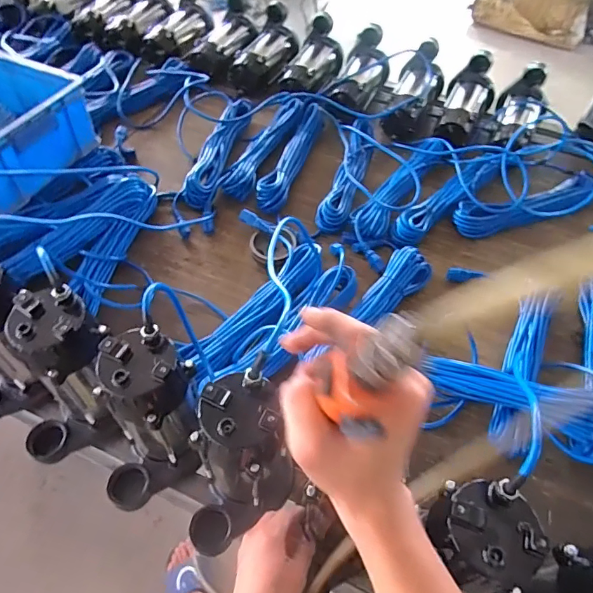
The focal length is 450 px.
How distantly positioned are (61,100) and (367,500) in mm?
938

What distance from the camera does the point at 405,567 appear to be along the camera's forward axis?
0.275m

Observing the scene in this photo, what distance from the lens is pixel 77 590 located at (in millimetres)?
1356

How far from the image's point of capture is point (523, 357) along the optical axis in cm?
74.5

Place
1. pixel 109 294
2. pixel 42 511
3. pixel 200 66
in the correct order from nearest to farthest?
pixel 109 294
pixel 200 66
pixel 42 511

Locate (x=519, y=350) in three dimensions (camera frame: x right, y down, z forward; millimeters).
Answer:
(376, 92, 761)

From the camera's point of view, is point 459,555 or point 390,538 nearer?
point 390,538

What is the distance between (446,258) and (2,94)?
1.065 metres

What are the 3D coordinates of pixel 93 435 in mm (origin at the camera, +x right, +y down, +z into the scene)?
(-293, 201, 650)

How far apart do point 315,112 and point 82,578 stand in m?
1.508

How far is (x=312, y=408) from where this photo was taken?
0.261 m

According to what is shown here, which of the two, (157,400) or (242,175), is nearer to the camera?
(157,400)

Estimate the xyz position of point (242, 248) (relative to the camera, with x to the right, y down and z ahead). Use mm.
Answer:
(-108, -96, 898)

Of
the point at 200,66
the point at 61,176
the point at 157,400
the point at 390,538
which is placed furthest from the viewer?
the point at 200,66

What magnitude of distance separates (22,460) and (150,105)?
45.40 inches

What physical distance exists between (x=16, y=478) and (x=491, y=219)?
5.085 feet

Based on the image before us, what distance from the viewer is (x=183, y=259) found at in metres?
0.897

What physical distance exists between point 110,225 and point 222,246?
214 mm

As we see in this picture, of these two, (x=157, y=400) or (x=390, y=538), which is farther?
(x=157, y=400)

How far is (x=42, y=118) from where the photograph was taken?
2.800ft

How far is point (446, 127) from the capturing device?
3.480 feet

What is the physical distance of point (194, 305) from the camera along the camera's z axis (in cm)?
83.3

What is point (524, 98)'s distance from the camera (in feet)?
3.781
